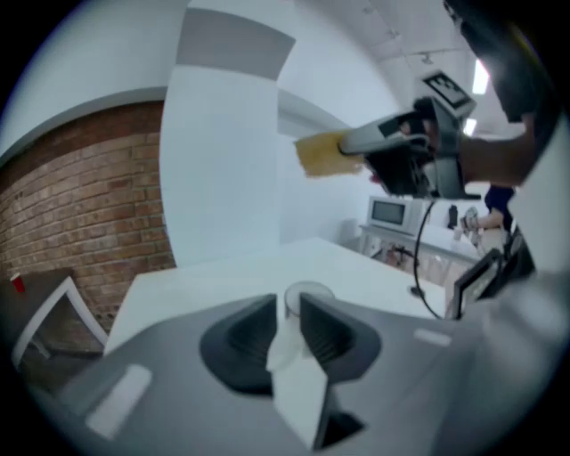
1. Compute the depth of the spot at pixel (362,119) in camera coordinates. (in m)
0.864 m
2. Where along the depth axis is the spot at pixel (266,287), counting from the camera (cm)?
33.4 cm
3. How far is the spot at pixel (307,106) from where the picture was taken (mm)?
585 mm
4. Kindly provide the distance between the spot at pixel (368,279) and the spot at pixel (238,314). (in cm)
41.3 cm
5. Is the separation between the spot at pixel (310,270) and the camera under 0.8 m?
Yes
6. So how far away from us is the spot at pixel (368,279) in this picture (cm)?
35.6 cm
